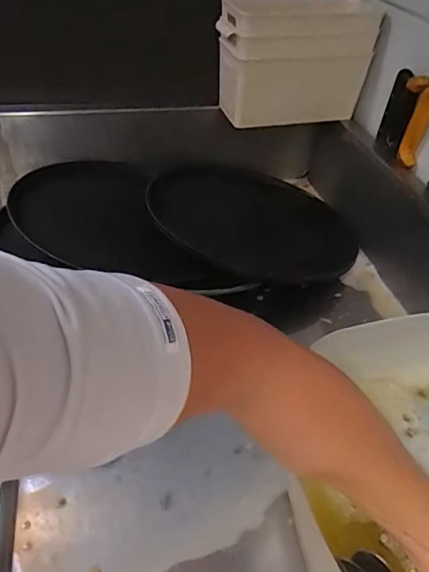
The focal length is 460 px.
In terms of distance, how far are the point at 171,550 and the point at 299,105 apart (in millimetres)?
724

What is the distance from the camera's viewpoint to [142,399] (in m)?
0.218

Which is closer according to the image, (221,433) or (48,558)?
(48,558)

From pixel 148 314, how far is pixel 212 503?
13.96 inches

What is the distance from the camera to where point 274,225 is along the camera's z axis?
0.932 m

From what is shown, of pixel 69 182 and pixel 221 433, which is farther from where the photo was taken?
pixel 69 182

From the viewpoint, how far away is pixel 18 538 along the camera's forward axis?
469 mm

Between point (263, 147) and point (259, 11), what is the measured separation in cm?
26.3

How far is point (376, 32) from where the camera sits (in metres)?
0.786

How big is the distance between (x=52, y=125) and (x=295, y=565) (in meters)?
0.795

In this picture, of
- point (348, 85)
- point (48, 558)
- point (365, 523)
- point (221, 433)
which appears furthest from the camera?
point (348, 85)

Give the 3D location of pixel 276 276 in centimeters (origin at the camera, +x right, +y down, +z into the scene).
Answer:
(9.5, -1.4, 71.0)

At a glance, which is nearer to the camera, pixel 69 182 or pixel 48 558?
pixel 48 558

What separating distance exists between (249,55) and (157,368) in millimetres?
680

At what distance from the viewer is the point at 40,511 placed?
0.488 metres

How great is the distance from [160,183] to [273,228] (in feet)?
0.798

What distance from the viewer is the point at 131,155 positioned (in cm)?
94.3

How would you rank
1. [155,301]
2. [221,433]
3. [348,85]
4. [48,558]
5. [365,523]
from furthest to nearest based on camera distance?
[348,85] > [221,433] > [48,558] > [365,523] > [155,301]

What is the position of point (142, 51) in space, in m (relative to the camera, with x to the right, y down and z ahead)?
(-0.102, -0.334, 0.661)

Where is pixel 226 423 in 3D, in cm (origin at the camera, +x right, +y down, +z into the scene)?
(1.5, 16.9, 56.6)

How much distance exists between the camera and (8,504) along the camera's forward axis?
1.535 ft

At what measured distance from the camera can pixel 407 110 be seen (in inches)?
29.44

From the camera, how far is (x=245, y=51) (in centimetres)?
75.1
